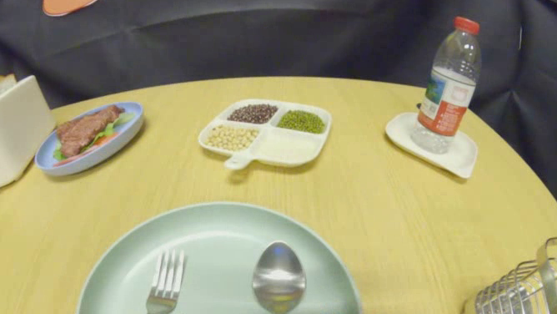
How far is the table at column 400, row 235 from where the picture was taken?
It's roughly 22.7 centimeters from the lens.

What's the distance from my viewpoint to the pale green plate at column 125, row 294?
15.9 centimeters or so.

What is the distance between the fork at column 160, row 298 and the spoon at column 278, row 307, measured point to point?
Estimated: 9.2 centimeters.

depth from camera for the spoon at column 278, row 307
About 15.1 centimeters.

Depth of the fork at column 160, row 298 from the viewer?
Depth: 16.1 centimeters.

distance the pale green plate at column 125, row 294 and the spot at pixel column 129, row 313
My estimate is 2.0 centimeters.

